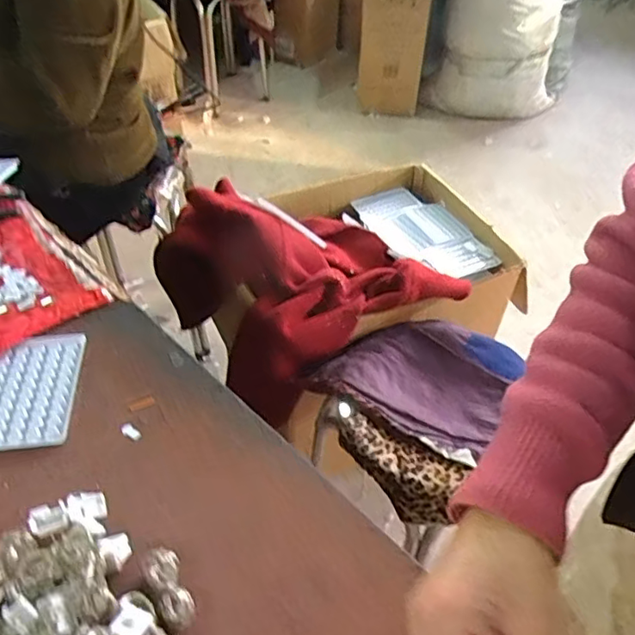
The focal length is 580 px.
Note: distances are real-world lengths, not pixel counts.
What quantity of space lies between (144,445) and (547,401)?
14.13 inches

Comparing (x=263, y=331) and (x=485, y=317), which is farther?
(x=485, y=317)

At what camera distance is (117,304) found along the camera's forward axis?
2.139ft

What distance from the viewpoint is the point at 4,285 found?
66.4 centimetres

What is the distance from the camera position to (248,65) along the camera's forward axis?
274.7 cm

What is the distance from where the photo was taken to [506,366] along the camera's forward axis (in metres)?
0.900

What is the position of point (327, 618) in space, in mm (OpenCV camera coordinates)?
(7, 219, 416)

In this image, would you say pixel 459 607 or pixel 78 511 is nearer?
pixel 459 607

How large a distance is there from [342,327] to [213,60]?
209.2 centimetres

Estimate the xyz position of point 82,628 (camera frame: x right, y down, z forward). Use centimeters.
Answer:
(-15.4, 20.4, 37.8)

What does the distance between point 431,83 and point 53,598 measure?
100.51 inches

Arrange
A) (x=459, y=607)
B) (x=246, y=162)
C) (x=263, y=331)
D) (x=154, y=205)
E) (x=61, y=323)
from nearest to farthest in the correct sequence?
(x=459, y=607) < (x=61, y=323) < (x=263, y=331) < (x=154, y=205) < (x=246, y=162)

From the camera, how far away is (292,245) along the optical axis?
3.375 ft

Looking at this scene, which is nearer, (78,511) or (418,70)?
(78,511)

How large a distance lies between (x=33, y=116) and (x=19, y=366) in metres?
0.547

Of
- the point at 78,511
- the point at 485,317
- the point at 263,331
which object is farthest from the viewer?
the point at 485,317

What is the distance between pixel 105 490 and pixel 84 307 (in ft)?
0.766

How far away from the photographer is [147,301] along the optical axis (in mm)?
1714

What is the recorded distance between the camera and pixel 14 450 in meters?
0.515

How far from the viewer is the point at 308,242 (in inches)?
40.93

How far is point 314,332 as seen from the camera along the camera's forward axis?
3.053 ft

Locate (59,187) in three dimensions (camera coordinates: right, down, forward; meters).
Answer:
(-0.469, -0.236, 1.089)

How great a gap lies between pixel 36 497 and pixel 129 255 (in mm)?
1216
